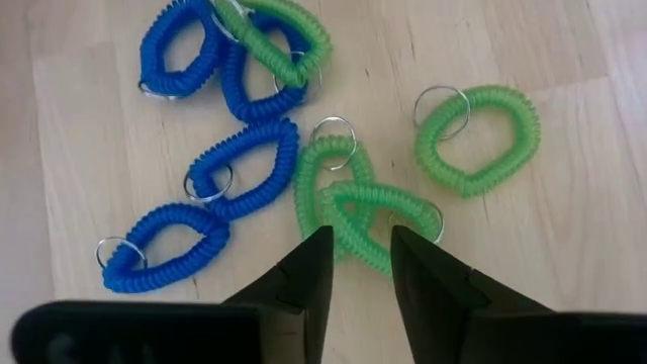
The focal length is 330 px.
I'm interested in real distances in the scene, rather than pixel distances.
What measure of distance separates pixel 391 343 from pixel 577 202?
10.6 centimetres

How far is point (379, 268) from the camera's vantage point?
0.142m

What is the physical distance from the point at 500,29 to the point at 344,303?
0.495 feet

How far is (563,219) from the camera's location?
14.7 centimetres

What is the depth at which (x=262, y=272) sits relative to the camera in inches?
6.12

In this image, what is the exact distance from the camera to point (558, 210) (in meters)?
0.147

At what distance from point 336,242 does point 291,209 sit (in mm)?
28

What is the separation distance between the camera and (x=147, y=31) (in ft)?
0.563

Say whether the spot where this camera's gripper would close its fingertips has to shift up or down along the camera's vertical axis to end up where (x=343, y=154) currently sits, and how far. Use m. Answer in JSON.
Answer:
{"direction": "up", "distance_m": 0.034}

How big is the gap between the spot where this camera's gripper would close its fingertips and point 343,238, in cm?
3.3

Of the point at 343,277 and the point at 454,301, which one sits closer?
the point at 454,301

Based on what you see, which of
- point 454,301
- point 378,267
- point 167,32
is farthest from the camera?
point 167,32

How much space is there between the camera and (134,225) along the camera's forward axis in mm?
161

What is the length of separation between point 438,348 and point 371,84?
4.85 inches

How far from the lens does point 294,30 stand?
0.513 feet

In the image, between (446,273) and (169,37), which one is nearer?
(446,273)

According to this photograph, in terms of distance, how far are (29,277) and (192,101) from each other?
0.399 ft

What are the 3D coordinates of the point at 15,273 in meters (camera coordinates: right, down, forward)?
(-0.158, 0.045, 0.165)

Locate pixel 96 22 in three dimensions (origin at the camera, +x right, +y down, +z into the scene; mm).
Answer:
(-124, -88, 174)

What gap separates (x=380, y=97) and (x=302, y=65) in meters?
0.040

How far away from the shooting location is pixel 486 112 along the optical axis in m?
0.154

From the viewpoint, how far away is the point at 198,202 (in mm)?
159

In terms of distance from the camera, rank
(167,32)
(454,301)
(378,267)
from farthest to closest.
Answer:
1. (167,32)
2. (378,267)
3. (454,301)

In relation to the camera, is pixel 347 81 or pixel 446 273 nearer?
pixel 446 273

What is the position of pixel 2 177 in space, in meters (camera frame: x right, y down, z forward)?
(-0.170, -0.004, 0.170)

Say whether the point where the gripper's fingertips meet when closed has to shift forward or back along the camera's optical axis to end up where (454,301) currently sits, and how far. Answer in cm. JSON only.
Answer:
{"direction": "back", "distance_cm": 4.8}

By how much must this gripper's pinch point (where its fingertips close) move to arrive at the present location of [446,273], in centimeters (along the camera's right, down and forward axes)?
(1.6, 0.0, -3.8)
